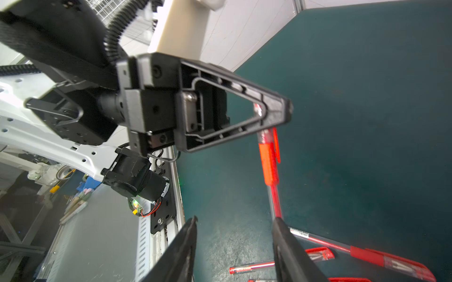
> How much lateral travel brings the tool tip in line with the outermost pen at (410, 267)? [inches]
Roughly 7.3 inches to the right for the outermost pen at (410, 267).
> What vertical correction in the tool frame aligns the tool tip with the outermost pen at (410, 267)? [inches]
I'd say 3.9 inches down.
> Approach-axis distance from fingertips to the outermost pen at (410, 267), please. [inches]
1.2 inches from the fingertips.
